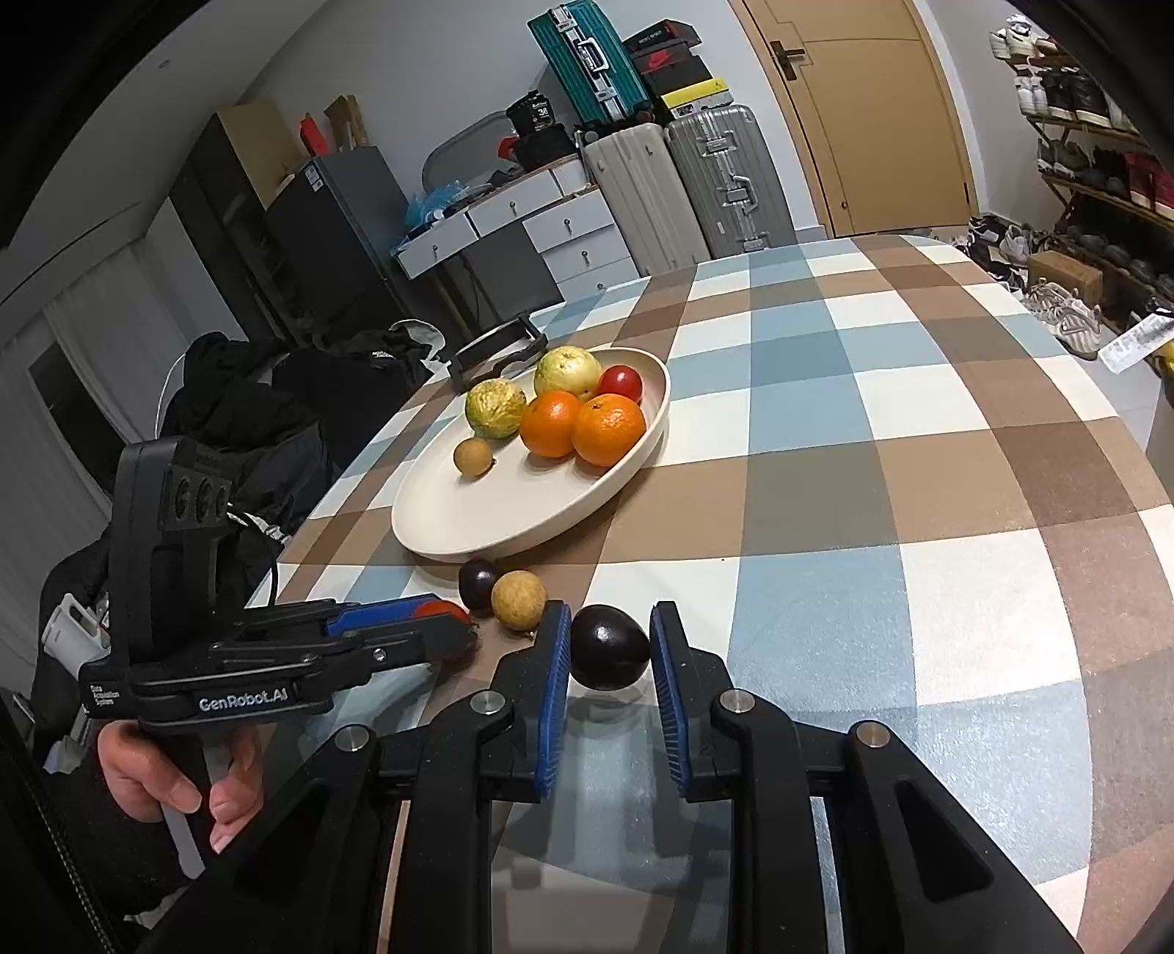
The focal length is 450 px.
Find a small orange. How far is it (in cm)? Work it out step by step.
Pixel: (609, 425)
Edges: (578, 454), (632, 401)
Size in pixels = sqrt((632 - 578)**2 + (454 - 401)**2) = 76 px
Physical size ~ 4.0 cm
Depth = focal length * physical size / size in pixels = 450 * 4.0 / 76 = 23.7 cm
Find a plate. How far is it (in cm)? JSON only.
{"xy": [450, 518], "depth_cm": 28.3}
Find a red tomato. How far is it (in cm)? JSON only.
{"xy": [621, 379], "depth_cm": 27.1}
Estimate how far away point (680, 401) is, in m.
0.28
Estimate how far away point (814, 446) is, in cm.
20.3
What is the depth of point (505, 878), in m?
0.11
